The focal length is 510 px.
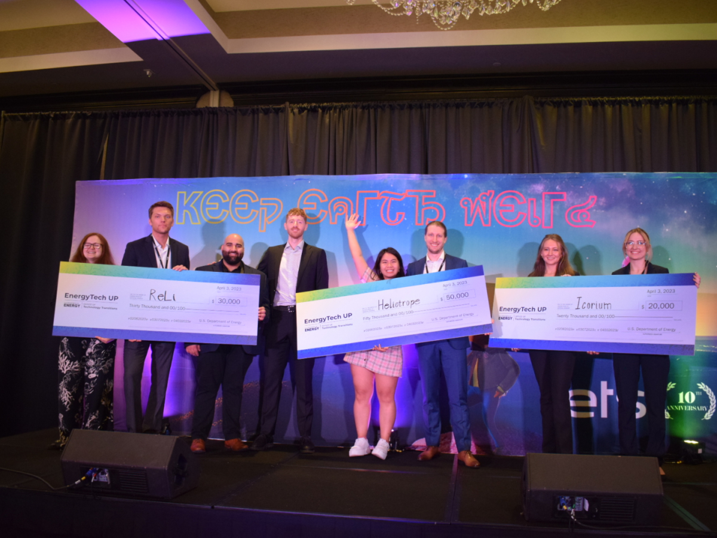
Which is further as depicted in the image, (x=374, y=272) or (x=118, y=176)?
(x=118, y=176)

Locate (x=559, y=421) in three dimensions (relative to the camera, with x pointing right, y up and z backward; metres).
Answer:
(1.36, -1.03, -3.43)

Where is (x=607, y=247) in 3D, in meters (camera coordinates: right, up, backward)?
(2.03, 0.18, -4.12)

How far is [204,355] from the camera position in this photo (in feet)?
12.9

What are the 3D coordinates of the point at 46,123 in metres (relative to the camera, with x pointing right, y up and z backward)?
(-3.28, 1.54, -5.49)

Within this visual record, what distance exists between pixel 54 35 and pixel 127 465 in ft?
14.5

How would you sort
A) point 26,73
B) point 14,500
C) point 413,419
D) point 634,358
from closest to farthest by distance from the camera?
1. point 14,500
2. point 634,358
3. point 413,419
4. point 26,73

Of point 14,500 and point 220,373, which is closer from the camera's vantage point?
point 14,500

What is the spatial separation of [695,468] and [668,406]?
49cm

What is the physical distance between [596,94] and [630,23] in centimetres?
68

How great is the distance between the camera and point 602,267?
162 inches

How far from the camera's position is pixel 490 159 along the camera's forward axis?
468 centimetres

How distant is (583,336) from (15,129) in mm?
5877

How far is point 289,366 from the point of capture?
434 centimetres

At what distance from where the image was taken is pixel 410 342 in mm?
3545

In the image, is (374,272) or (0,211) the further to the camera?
(0,211)

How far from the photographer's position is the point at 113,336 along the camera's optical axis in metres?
3.83

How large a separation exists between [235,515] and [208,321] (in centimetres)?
162

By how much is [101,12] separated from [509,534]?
14.9 feet

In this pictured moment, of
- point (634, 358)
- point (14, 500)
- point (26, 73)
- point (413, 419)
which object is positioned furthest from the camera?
point (26, 73)

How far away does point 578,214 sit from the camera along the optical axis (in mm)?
4161

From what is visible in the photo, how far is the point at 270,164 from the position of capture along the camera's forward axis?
4983 mm

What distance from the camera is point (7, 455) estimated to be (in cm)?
360
